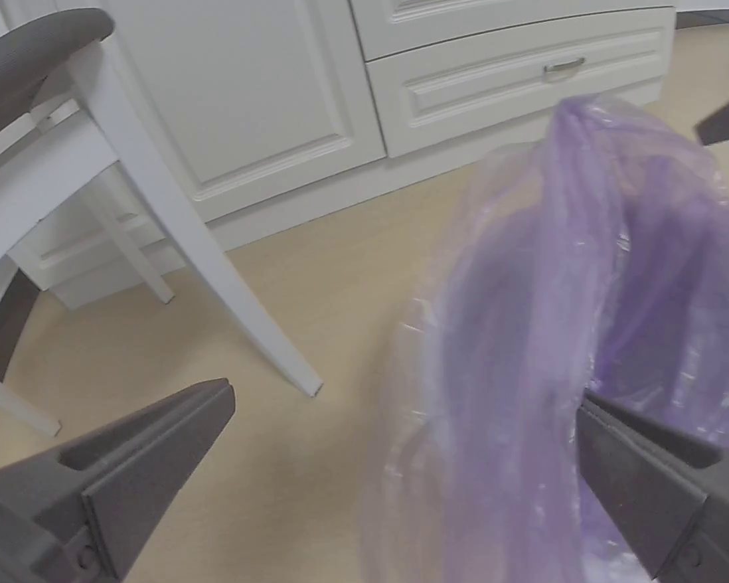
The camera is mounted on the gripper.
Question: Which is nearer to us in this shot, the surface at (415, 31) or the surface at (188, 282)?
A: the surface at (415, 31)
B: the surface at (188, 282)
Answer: A

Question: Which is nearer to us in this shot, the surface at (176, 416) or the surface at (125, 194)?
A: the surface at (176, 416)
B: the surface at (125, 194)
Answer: A

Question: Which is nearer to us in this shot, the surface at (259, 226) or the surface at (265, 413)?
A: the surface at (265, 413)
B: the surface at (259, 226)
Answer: A

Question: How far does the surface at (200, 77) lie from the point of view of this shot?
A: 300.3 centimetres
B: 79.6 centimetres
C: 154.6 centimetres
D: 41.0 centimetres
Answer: D

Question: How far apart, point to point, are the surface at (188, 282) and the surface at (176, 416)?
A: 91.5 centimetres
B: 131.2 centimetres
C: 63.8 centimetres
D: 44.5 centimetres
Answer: C

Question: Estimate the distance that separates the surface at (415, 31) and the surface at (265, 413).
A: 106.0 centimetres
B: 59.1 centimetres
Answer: B

